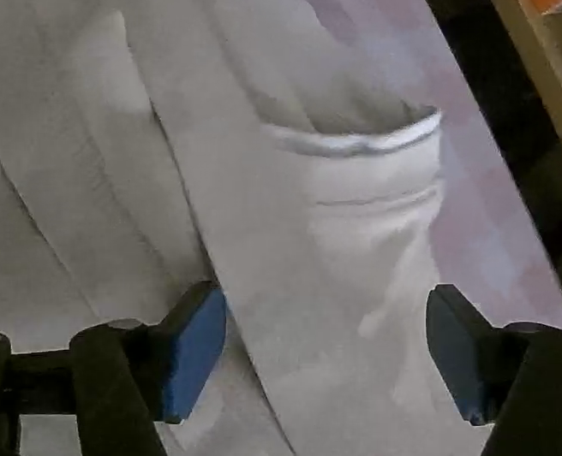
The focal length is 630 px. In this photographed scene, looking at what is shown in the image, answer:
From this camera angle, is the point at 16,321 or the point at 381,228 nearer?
the point at 16,321

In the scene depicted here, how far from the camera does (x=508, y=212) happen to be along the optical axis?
28.7 cm

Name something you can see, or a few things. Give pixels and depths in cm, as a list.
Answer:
- collar (367, 143): 19.9 cm

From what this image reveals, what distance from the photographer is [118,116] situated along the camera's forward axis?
16.8 cm

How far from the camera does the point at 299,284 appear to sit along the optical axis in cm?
18.7

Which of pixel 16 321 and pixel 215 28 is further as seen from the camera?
pixel 215 28

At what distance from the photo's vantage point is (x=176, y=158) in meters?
0.173

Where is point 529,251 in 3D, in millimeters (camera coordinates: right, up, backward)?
(116, -13, -288)

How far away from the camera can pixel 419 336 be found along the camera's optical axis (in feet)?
0.697

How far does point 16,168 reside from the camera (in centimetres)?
14.6

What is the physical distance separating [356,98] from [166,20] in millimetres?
71

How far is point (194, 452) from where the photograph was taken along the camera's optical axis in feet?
0.490

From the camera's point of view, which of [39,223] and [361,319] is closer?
[39,223]

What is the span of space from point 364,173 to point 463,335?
0.333ft

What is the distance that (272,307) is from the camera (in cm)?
17.9

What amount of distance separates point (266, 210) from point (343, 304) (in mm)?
38

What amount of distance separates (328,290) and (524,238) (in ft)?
0.458

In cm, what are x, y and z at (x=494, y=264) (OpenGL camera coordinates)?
(9.0, -1.7, -26.4)
